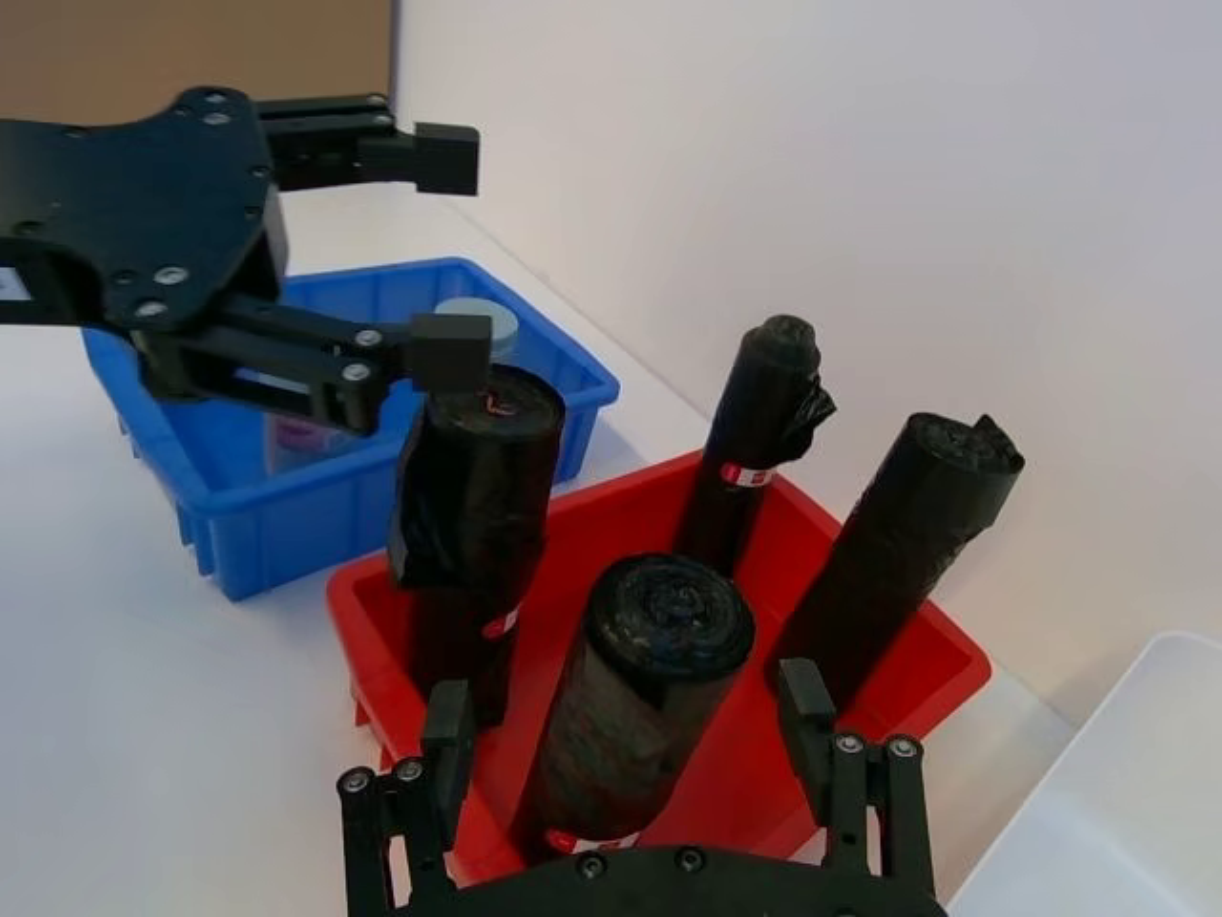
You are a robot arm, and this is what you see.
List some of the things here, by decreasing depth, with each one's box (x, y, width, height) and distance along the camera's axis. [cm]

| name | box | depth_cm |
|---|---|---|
| white plastic bin | [949, 634, 273, 283] | 34.9 |
| black garbage bag roll | [674, 315, 160, 260] | 34.4 |
| red plastic bin | [328, 455, 663, 428] | 33.8 |
| blue plastic bin | [84, 258, 535, 342] | 33.3 |
| black garbage bag roll | [773, 413, 252, 298] | 28.6 |
| black garbage bag roll | [388, 365, 177, 361] | 25.1 |
| black garbage bag roll | [514, 554, 240, 308] | 18.1 |

